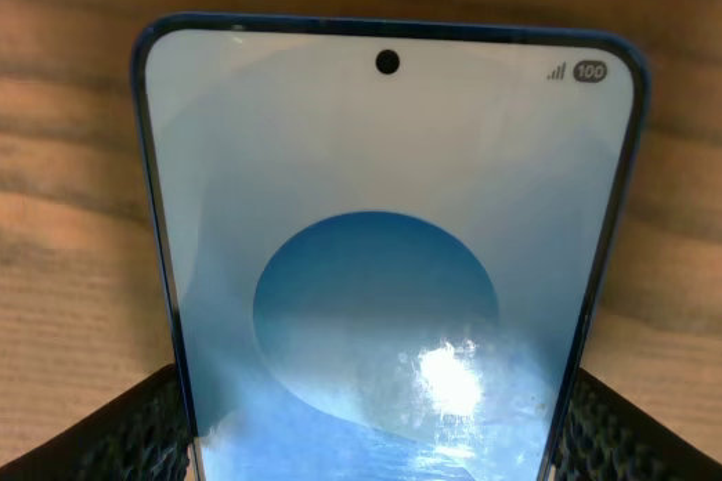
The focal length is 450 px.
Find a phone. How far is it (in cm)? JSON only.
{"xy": [389, 158], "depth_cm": 7.2}
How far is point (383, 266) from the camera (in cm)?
7.9
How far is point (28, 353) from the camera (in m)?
0.095
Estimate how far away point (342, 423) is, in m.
0.092
